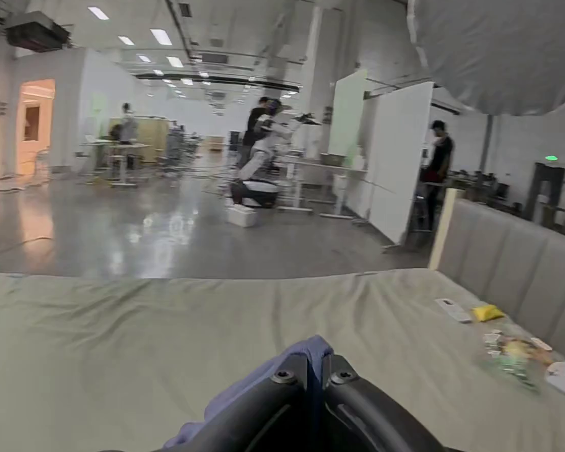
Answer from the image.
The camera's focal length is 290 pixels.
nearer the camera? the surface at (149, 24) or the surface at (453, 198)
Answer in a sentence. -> Pretty sure it's the surface at (453, 198).
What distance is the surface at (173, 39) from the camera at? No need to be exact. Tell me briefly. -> Approximately 5.9 metres.
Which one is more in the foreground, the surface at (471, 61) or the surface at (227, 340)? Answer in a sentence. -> The nearer one is the surface at (227, 340).
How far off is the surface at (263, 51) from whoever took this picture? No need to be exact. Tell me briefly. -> Somewhere near 6.8 metres.
